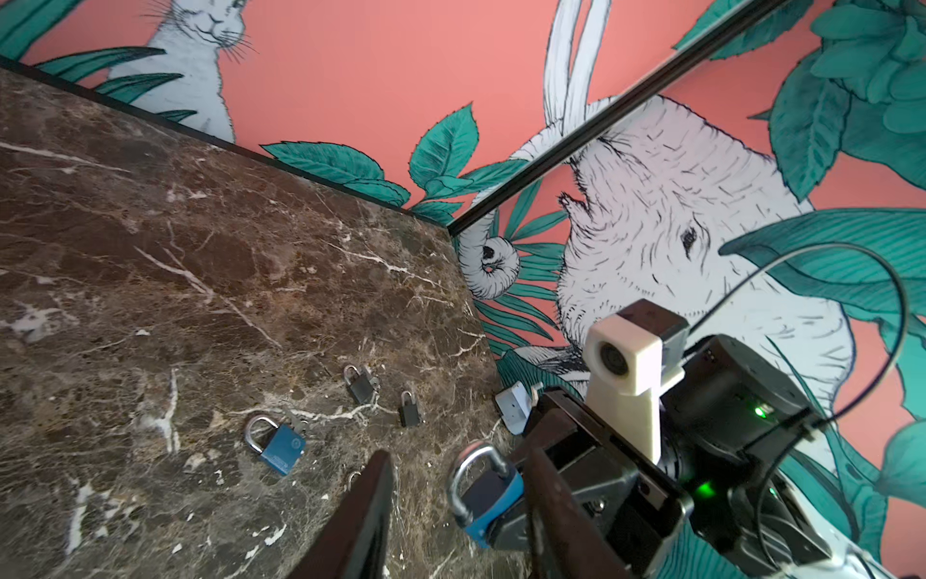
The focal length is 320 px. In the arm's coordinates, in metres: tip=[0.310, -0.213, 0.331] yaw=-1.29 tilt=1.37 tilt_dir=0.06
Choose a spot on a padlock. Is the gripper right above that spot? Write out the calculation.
Padlock: at (493, 493)
Where the gripper would land: (125, 577)
Error right in the picture ≈ 0.076 m
Error up in the picture ≈ 0.015 m
Picture right, in the arm's axes = (cos(yaw), sin(yaw)) = (cos(-1.29), sin(-1.29)) = (0.277, -0.961)
Picture up, in the arm's axes = (-sin(yaw), cos(yaw)) = (0.961, 0.277)
Move = error right × picture right + error up × picture up = 0.076 × (0.277, -0.961) + 0.015 × (0.961, 0.277) = (0.035, -0.069) m
New position = tip + move = (0.310, -0.213) + (0.035, -0.069) = (0.345, -0.282) m
Distance to move = √(0.035² + (-0.069)²) = 0.077 m
Lined up (within 0.02 m)? 0.077 ≥ 0.02, so no
